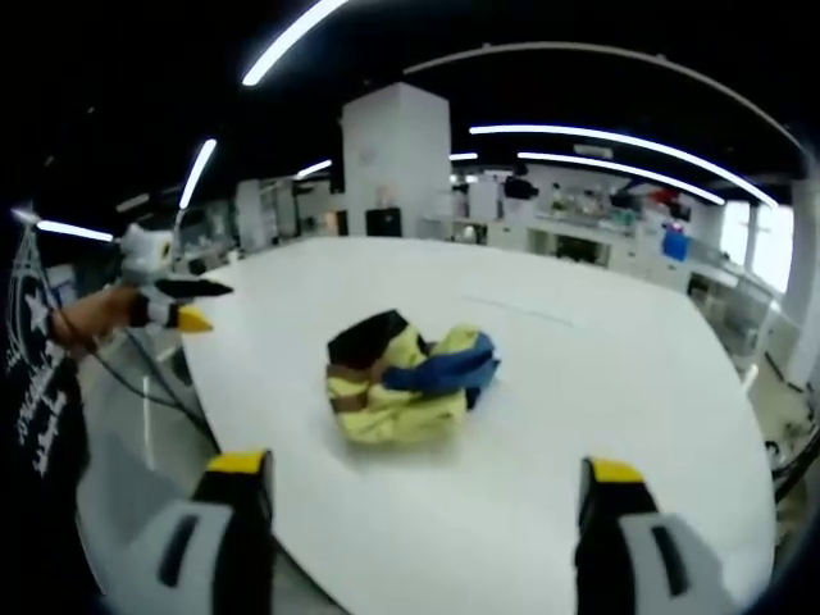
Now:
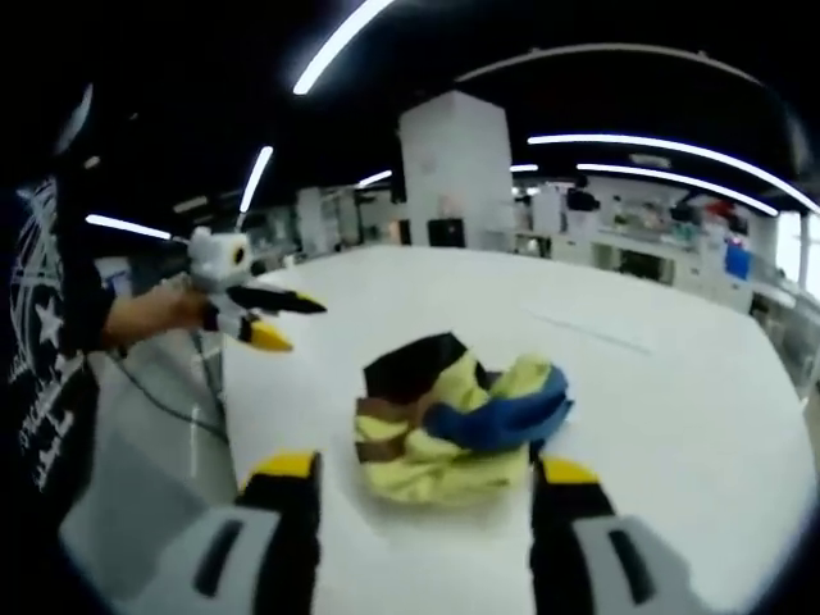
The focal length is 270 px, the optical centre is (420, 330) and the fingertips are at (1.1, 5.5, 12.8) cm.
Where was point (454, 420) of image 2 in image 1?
[404, 376]
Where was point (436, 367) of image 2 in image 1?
[384, 337]
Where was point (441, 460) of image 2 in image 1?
[398, 405]
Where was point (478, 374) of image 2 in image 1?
[420, 343]
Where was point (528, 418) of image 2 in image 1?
[461, 368]
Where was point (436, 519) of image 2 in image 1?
[399, 454]
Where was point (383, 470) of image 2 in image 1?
[354, 419]
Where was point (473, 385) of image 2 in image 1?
[416, 351]
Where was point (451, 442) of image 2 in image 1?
[403, 391]
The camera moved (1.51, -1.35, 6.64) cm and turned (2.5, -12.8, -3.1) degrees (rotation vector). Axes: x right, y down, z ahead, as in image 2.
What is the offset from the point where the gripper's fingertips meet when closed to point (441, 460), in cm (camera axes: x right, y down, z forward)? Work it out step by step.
Match in image 1: (398, 405)
Lens distortion: too large to triangulate
Depth by eye ~ 18.9 cm
Right of the camera ~ 1.6 cm
Down from the camera ~ 9.9 cm
Offset = (right, down, depth) - fingertips = (1.6, 9.9, 18.9) - (1.1, 5.5, 12.8) = (0.5, 4.4, 6.1) cm
Between the fingers? no
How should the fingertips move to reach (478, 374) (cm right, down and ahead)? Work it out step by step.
Match in image 1: (420, 343)
Lens distortion: too large to triangulate
Depth by eye ~ 29.1 cm
Right of the camera ~ 6.4 cm
Down from the camera ~ 4.9 cm
Offset = (right, down, depth) - fingertips = (6.4, 4.9, 29.1) - (1.1, 5.5, 12.8) = (5.3, -0.6, 16.3) cm
Between the fingers? no
